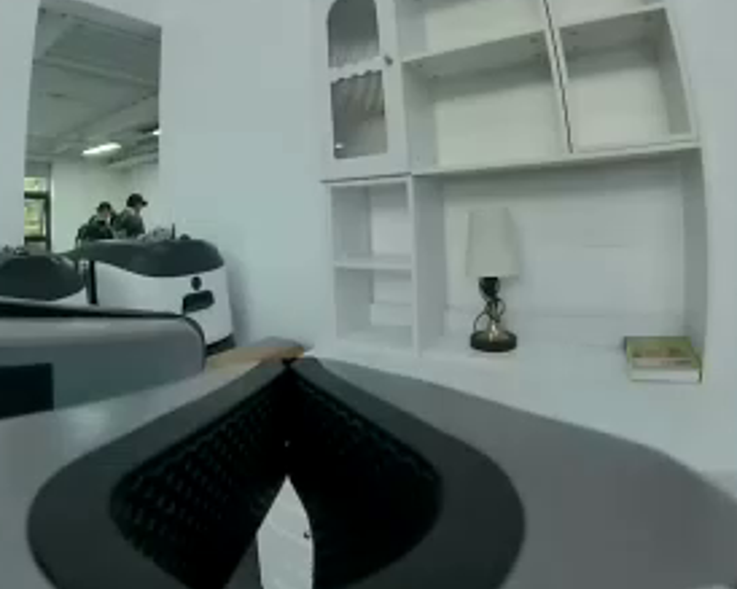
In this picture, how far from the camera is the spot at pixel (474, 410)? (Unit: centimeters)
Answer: approximately 9.4 cm
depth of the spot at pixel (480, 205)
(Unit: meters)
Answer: approximately 1.221 m
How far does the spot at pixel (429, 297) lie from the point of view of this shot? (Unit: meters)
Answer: approximately 1.196 m
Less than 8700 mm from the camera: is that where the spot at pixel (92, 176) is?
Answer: yes
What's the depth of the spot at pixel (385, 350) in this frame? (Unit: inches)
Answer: approximately 47.3 in
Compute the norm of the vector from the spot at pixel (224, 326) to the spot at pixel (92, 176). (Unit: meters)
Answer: approximately 4.057 m
